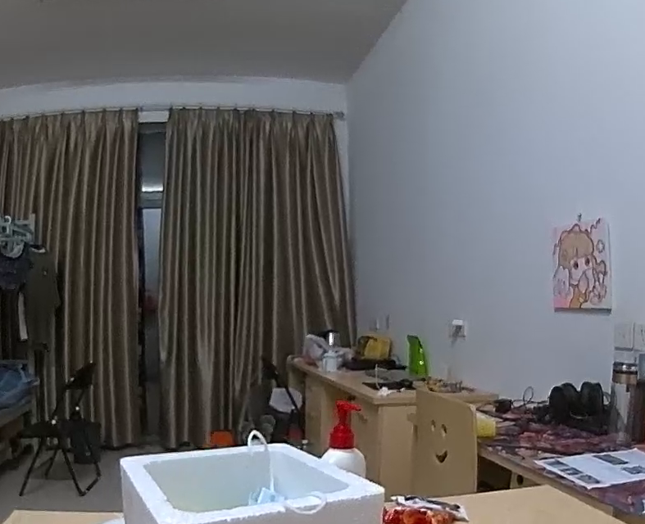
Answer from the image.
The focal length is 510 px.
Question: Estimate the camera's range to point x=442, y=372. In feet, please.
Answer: Approx. 8.3 feet

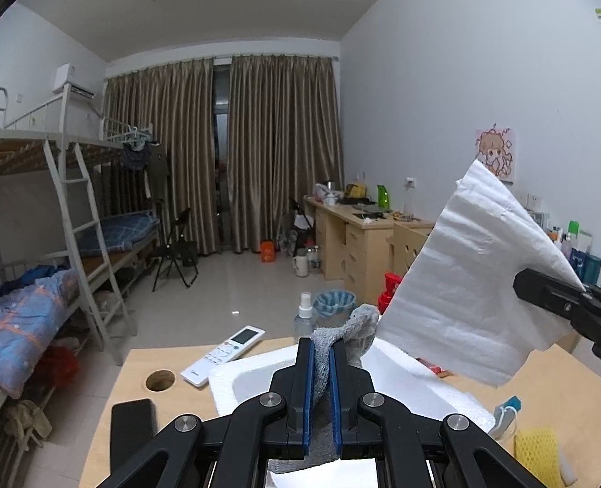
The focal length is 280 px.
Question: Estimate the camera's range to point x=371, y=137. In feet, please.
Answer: Approx. 8.8 feet

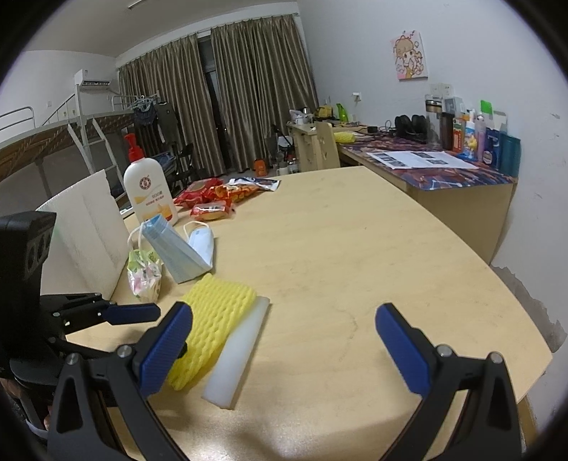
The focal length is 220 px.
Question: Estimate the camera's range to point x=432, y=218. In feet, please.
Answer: Approx. 0.9 feet

